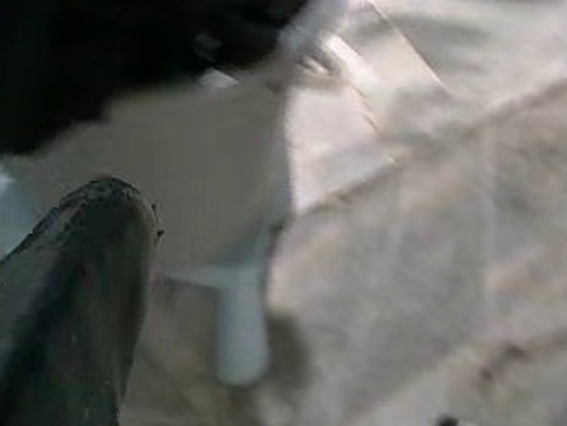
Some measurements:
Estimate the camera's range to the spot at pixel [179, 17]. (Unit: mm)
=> 370 mm from the camera.
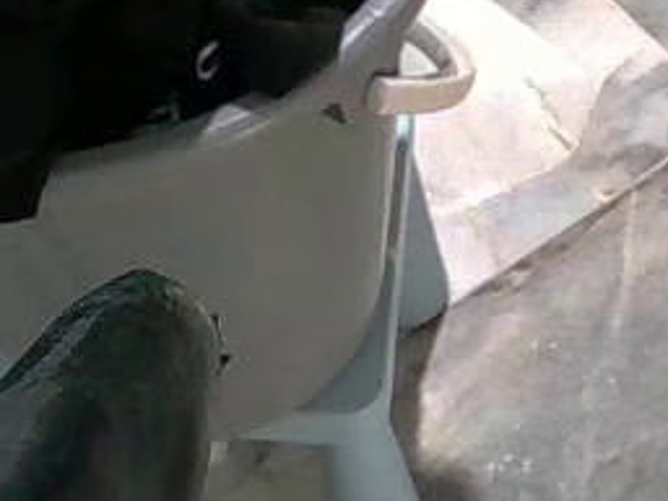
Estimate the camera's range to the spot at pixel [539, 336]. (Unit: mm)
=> 982 mm from the camera.
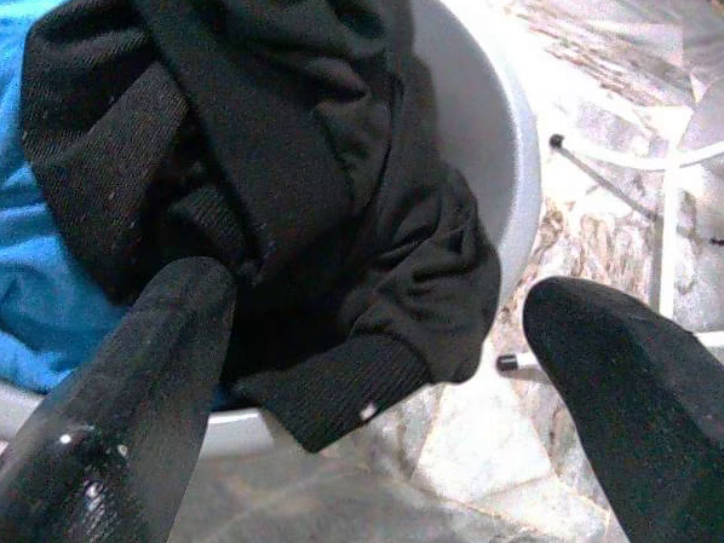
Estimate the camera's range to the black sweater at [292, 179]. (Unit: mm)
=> 180 mm from the camera.
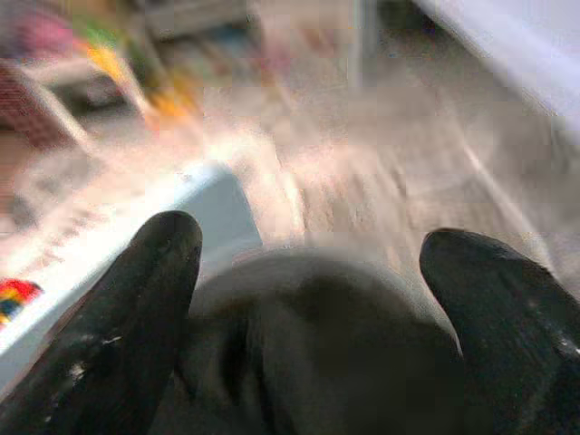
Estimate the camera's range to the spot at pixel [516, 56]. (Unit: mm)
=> 409 mm from the camera.
